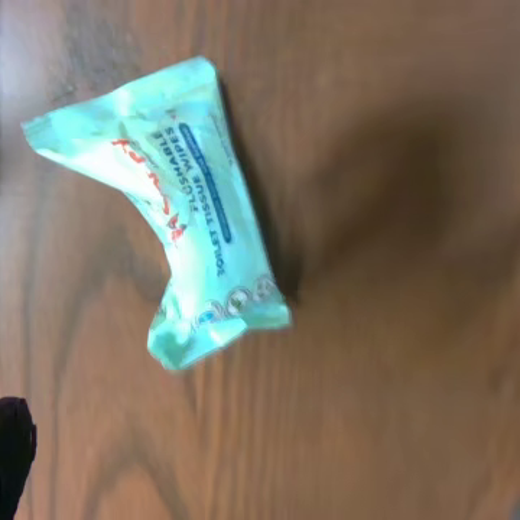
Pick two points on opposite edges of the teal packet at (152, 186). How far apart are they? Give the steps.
Real size: about 11.6 cm
Edge pixels: (115, 90), (215, 350)
Size in the image = sqrt((215 - 115)^2 + (350 - 90)^2) = 279 px
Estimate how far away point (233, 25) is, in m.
0.206
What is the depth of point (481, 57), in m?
0.232
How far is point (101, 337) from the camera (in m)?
0.235
